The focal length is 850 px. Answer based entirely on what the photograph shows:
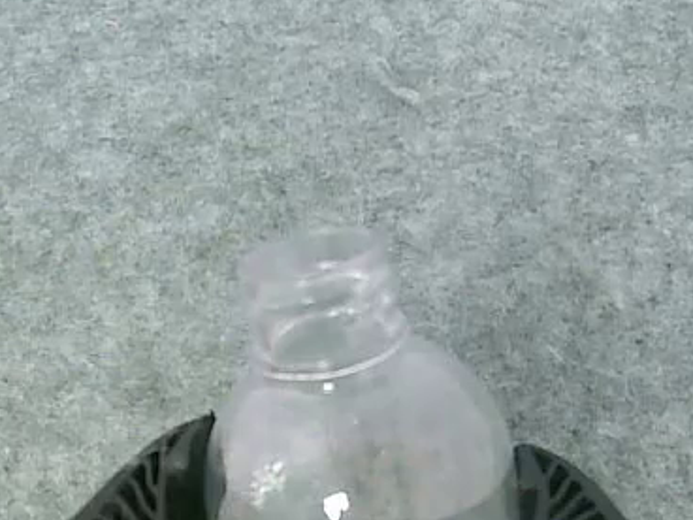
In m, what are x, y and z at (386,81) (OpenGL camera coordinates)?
(0.013, 0.056, -0.275)

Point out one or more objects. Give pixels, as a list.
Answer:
- clear open-necked bottle [319,319]

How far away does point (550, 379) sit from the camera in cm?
22.3

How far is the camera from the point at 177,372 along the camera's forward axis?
0.229 metres

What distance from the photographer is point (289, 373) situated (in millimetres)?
131

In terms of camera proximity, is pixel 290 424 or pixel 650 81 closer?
pixel 290 424

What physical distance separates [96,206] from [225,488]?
6.06 inches

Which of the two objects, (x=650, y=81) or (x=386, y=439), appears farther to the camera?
(x=650, y=81)

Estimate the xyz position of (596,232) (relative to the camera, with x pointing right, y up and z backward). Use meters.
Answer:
(0.071, 0.008, -0.244)

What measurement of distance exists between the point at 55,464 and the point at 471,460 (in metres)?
0.136

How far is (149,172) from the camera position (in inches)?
10.35

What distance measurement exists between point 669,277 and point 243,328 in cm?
11.8

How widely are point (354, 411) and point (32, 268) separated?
0.504ft

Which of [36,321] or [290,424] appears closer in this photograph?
[290,424]

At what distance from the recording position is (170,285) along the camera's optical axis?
0.796 ft

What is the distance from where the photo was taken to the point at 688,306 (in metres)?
0.231

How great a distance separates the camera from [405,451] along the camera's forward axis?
12.4 cm

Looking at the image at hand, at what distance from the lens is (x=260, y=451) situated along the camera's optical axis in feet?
0.410
